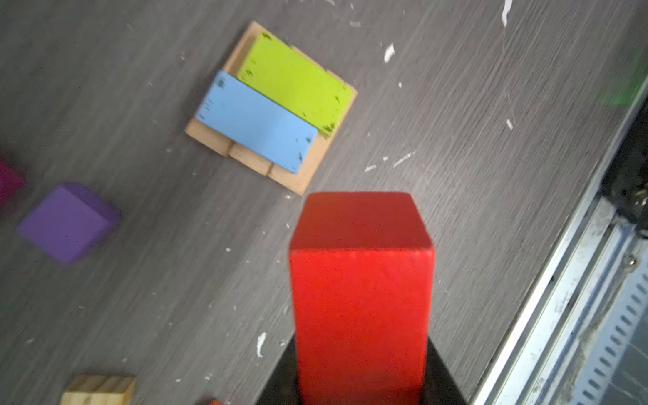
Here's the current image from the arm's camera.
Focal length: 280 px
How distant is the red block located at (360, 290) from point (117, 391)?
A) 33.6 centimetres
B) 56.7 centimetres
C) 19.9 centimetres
C) 19.9 centimetres
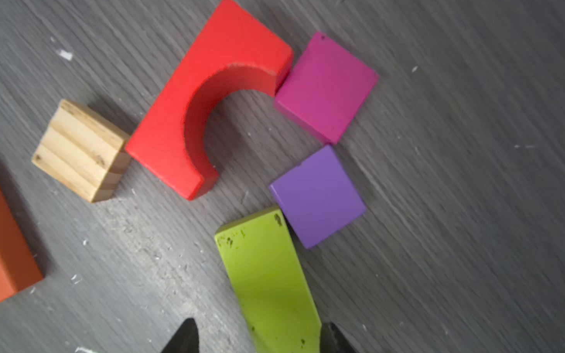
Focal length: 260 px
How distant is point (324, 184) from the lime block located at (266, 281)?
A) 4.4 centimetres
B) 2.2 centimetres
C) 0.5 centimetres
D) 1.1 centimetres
A) 4.4 centimetres
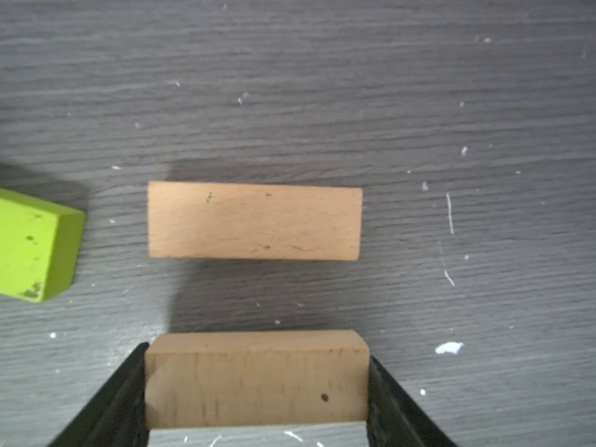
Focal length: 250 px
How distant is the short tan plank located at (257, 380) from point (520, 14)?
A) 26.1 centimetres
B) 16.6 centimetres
B) 16.6 centimetres
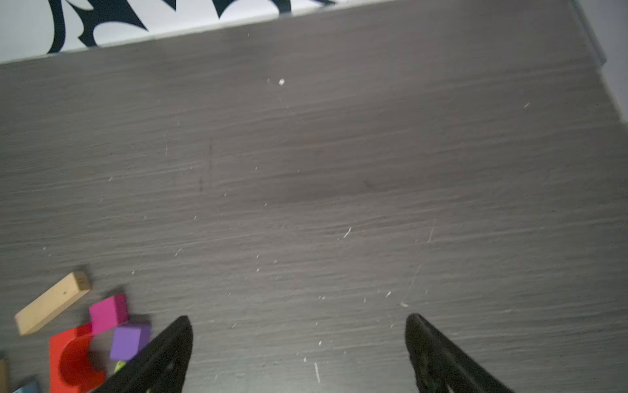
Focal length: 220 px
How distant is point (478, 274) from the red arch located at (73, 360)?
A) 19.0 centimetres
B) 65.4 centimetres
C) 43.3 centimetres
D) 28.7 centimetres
C) 43.3 centimetres
